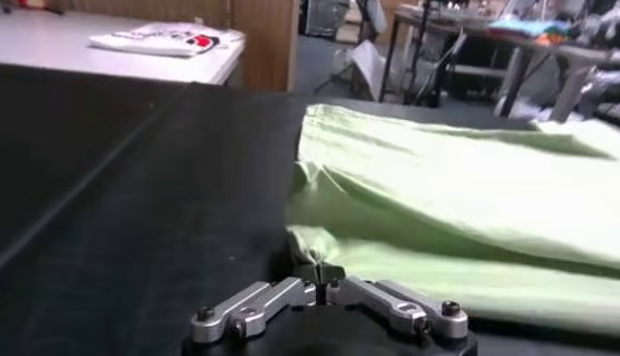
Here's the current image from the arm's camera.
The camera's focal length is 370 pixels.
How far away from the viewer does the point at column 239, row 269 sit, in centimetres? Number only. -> 22.9
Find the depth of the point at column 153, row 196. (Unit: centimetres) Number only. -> 28.8
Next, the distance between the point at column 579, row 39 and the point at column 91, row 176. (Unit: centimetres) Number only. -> 286.7
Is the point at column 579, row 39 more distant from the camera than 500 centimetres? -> no
